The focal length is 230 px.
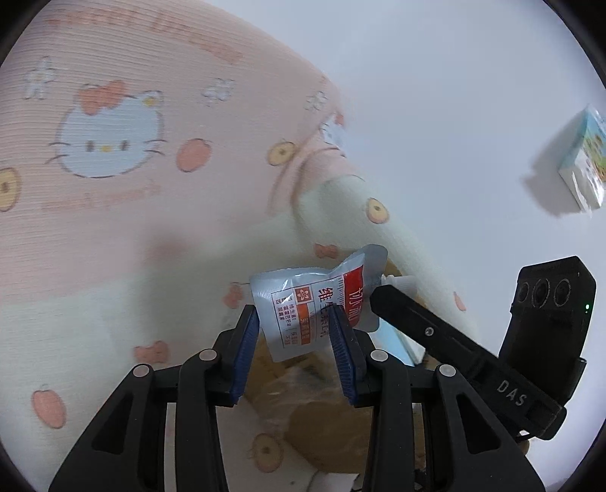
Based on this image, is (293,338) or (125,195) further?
(125,195)

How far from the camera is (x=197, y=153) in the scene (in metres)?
0.368

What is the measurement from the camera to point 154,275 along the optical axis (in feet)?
1.098

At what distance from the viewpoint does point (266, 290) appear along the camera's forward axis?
0.127 metres

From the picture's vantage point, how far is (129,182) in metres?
0.290

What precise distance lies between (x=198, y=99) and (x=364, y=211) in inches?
14.80

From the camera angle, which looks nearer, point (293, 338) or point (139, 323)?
point (293, 338)

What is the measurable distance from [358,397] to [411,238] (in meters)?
0.417

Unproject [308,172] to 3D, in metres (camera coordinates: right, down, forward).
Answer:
(0.018, -0.181, 0.507)

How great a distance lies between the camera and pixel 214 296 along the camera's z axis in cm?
38.6

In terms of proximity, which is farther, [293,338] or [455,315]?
[455,315]

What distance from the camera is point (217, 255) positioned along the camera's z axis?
0.443 meters

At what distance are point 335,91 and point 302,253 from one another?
422 millimetres

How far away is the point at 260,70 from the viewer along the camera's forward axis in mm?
334

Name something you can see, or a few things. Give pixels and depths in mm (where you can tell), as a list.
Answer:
- pink cartoon-cat blanket [124,197]: 292 mm
- small printed carton [583,162]
- cardboard box [326,424]
- silver pouch [303,302]: 135 mm

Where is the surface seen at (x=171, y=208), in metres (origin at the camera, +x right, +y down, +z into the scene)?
(-0.237, -0.082, 0.376)

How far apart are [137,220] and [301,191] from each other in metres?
0.352

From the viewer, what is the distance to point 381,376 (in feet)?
0.229
